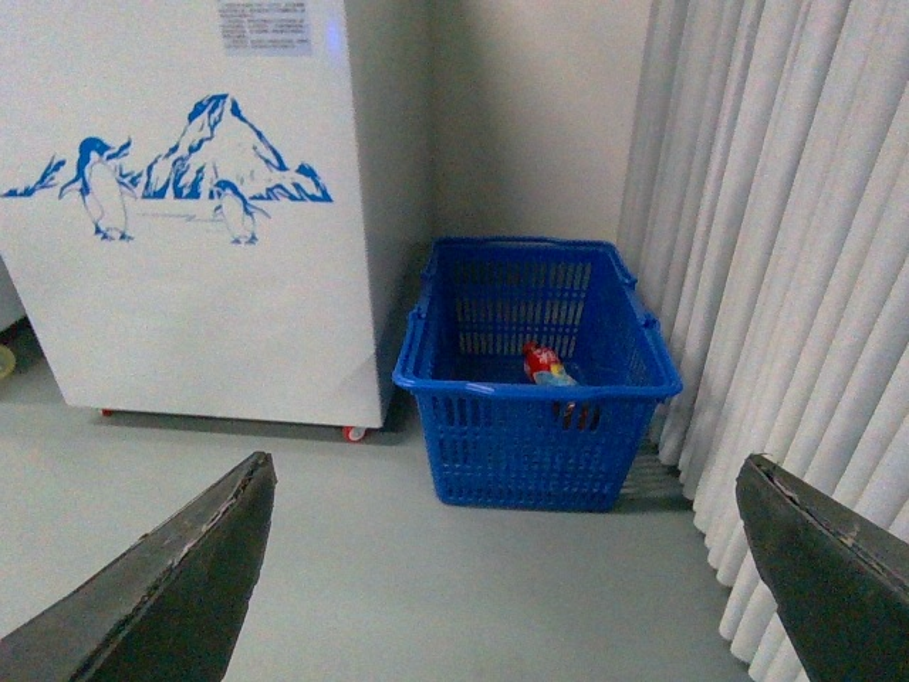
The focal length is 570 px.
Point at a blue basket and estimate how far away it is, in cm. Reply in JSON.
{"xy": [516, 444], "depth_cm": 76.2}
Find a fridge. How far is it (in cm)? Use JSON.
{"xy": [216, 159], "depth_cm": 68.1}
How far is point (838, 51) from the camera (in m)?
0.46
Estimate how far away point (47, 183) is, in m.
0.71
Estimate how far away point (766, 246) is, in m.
0.58
